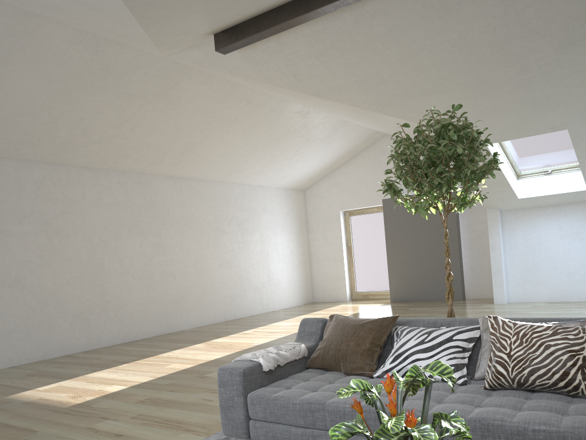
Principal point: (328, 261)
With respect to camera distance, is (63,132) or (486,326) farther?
(63,132)

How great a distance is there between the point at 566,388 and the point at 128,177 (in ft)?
25.6

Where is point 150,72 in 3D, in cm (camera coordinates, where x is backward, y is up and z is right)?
(-635, 237, -222)

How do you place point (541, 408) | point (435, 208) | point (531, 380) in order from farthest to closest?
1. point (435, 208)
2. point (531, 380)
3. point (541, 408)

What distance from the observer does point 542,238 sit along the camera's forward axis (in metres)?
8.80

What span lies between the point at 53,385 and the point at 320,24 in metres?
4.71

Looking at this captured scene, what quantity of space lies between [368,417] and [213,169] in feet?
26.1

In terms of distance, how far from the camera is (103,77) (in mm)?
6115

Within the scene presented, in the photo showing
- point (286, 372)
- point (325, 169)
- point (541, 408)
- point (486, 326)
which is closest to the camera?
point (541, 408)

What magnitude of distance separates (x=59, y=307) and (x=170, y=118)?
3.17 m

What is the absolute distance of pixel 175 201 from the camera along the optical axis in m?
9.17

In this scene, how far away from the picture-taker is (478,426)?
2051 millimetres

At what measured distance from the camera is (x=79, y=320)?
753 centimetres

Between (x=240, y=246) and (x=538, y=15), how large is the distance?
7099 millimetres

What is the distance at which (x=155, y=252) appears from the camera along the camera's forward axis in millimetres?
8734

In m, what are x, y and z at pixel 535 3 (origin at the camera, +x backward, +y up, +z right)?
(-4.77, 2.43, 1.95)

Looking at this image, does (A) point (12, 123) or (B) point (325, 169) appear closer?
(A) point (12, 123)

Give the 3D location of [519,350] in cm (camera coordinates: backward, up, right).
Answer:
(-235, -41, 89)

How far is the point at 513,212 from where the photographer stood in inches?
356

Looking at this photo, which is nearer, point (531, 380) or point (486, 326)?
point (531, 380)

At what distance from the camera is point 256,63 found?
6.09m

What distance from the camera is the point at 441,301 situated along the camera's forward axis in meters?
10.3

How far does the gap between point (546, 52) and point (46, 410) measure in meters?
5.93
